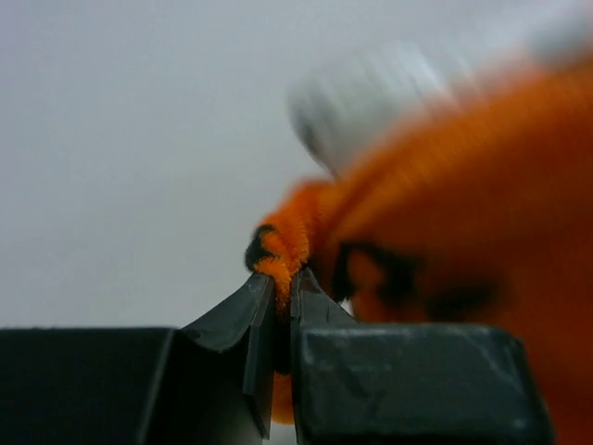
Input: What's the as-the-crow-flies distance from the surface at 237,323 to the surface at 244,400? No need to be exact.
Output: 19 millimeters.
Input: What's the as-the-crow-flies distance from the surface at 473,348 to the surface at 352,431? No need to be exact.
Output: 14 millimeters.
Input: What's the as-the-crow-flies distance from the surface at 143,351 to the surface at 532,421?
(A) 35 millimeters
(B) 15 millimeters
(C) 23 millimeters
Output: A
Input: Distance of the surface at 532,421 from the lens? No need to be exact.
Output: 29 millimeters.
